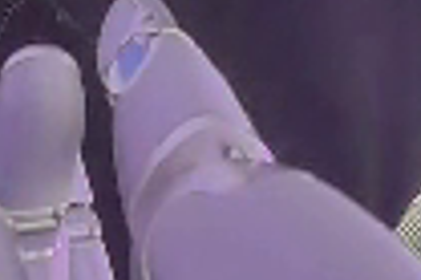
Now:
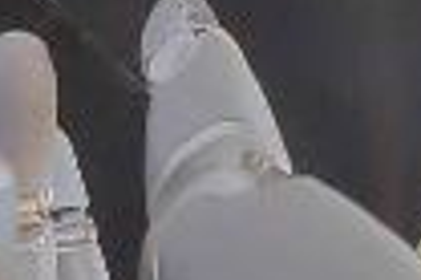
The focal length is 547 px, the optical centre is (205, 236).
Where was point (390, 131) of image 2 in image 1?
[368, 113]
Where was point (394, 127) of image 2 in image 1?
[372, 109]
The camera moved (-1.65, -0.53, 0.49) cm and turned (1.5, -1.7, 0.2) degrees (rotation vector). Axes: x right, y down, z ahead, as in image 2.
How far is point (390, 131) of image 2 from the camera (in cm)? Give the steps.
In image 1: (368, 113)
Lens distortion: too large to triangulate
Estimated depth ≈ 129.6 cm
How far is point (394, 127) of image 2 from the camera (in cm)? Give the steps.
In image 1: (372, 109)
Lens distortion: too large to triangulate
Estimated depth ≈ 129.4 cm
